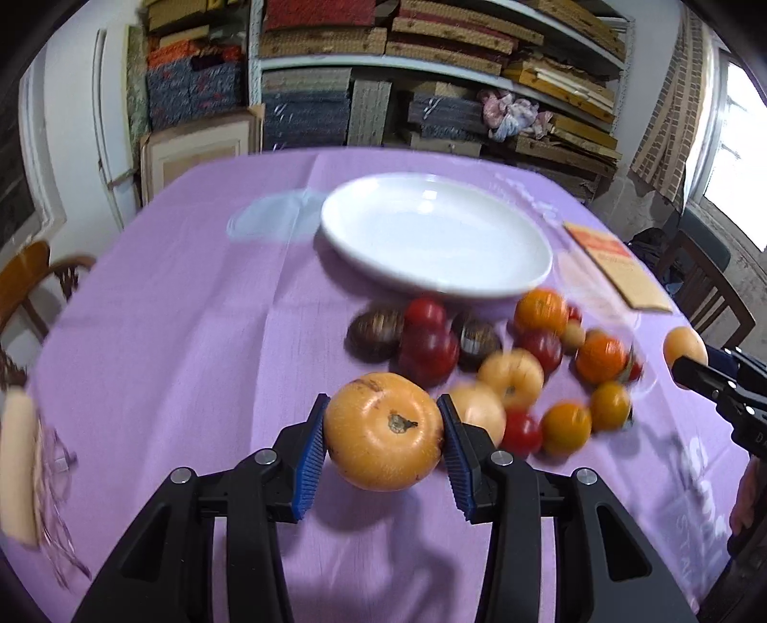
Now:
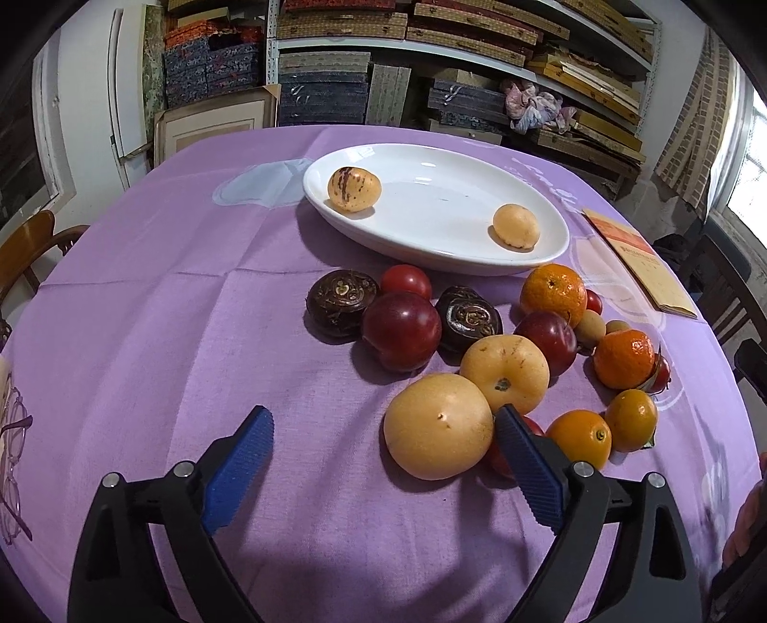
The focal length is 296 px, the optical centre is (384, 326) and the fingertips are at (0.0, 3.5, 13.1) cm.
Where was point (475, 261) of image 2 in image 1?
[478, 290]
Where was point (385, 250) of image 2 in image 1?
[405, 286]
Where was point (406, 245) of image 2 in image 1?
[424, 284]
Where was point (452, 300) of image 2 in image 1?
[463, 326]
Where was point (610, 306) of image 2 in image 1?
[589, 314]
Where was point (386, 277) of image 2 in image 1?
[410, 310]
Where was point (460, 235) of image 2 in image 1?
[463, 265]
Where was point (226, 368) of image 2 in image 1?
[286, 392]
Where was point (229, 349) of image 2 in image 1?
[285, 375]
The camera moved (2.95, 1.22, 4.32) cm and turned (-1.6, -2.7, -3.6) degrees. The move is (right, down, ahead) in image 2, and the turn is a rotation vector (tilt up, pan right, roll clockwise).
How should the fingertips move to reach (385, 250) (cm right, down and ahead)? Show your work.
Match in image 1: (405, 286)
Lens distortion: small
Corrected for the turn = (405, 286) rotated by (1.6, 2.7, 3.6) degrees = (422, 279)
Disparity in x = 422 - 385 = 37 px
Pixels from centre = 422 - 384 = 38 px
Depth = (focal length × move right - pixels from centre × move ahead) / disparity = (296 × 2.95 - 38 × 4.32) / 37 = (873.2 - 164.16) / 37 = 709.04 / 37 = 19.2 cm
Right of the camera = (x - centre x) × depth / focal length = (385 - 384) × 19.2 / 296 = 0.1 cm
Down from the camera = (y - centre y) × depth / focal length = (250 - 326) × 19.2 / 296 = -4.9 cm
From the fingertips = (right, down, depth) - fingertips = (0.1, -4.9, 19.2) - (0.0, 3.5, 13.1) = (0.1, -8.4, 6.1) cm
Between the fingers? no
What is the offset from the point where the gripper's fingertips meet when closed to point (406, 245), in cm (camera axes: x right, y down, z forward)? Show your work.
Match in image 1: (424, 284)
Lens distortion: small
Corrected for the turn = (424, 284) rotated by (1.6, 2.7, 3.6) degrees = (441, 278)
Disparity in x = 441 - 406 = 35 px
Pixels from centre = 441 - 384 = 57 px
Depth = (focal length × move right - pixels from centre × move ahead) / disparity = (296 × 2.95 - 57 × 4.32) / 35 = (873.2 - 246.24) / 35 = 626.96 / 35 = 17.9 cm
Right of the camera = (x - centre x) × depth / focal length = (406 - 384) × 17.9 / 296 = 1.3 cm
Down from the camera = (y - centre y) × depth / focal length = (245 - 326) × 17.9 / 296 = -4.9 cm
From the fingertips = (right, down, depth) - fingertips = (1.3, -4.9, 17.9) - (0.0, 3.5, 13.1) = (1.3, -8.4, 4.8) cm
Between the fingers? no
